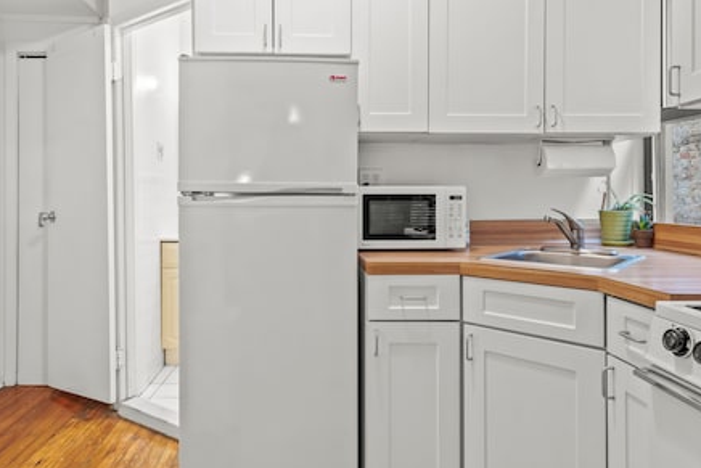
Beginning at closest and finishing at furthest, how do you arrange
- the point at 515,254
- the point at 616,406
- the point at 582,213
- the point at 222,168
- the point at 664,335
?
the point at 664,335
the point at 616,406
the point at 222,168
the point at 515,254
the point at 582,213

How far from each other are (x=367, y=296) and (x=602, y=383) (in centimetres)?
75

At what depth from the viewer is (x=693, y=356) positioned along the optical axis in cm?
118

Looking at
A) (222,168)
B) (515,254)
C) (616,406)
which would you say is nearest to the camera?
(616,406)

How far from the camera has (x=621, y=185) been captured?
113 inches

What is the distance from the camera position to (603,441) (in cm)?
174

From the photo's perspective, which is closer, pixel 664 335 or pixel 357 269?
pixel 664 335

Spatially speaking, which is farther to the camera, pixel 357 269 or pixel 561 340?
pixel 357 269

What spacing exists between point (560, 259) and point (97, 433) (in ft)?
7.35

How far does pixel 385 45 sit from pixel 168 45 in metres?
2.03

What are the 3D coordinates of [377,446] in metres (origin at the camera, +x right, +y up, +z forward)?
(0.09, -0.71, 2.08)

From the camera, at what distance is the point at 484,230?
2783mm

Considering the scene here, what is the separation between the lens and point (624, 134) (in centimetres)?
253

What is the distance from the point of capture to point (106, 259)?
312cm

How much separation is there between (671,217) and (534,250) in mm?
615

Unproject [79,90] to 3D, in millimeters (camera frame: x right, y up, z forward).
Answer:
(-1455, 769, 3183)

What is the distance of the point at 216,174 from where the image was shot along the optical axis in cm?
204

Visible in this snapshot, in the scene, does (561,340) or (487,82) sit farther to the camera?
(487,82)

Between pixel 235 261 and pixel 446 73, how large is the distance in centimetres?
113

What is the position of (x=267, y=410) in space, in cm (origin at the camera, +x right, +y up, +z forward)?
(-28, -60, 208)

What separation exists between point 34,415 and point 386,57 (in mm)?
2457

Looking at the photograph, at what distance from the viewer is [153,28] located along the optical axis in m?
3.55

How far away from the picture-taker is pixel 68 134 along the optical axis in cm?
325
